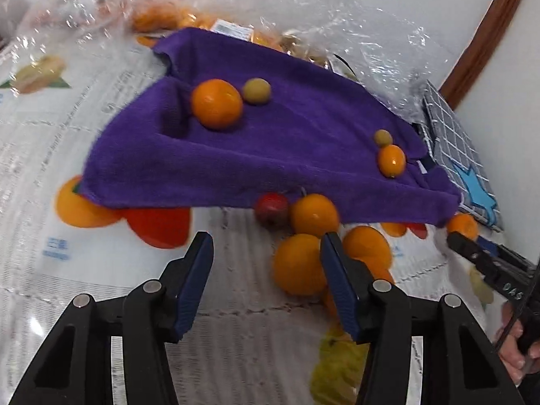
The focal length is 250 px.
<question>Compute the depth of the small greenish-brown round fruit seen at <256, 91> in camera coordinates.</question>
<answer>Around 0.230 metres</answer>
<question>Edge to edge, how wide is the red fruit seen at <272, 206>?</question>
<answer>Around 0.021 metres</answer>
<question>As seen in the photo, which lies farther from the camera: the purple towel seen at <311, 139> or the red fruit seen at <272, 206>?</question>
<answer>The purple towel</answer>
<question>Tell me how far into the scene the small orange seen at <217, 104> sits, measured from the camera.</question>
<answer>Around 0.175 metres</answer>
